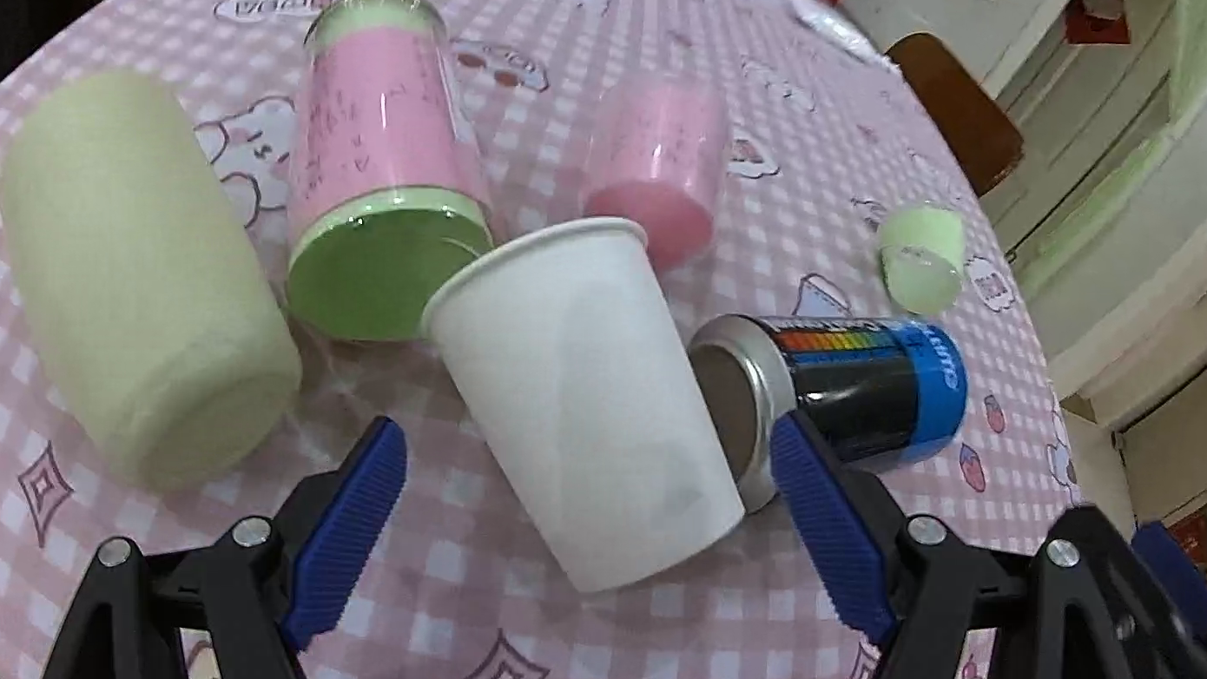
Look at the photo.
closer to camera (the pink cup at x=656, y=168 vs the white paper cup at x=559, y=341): white paper cup
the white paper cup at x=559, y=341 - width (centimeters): 5.8
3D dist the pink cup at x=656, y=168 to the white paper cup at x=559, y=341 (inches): 3.8
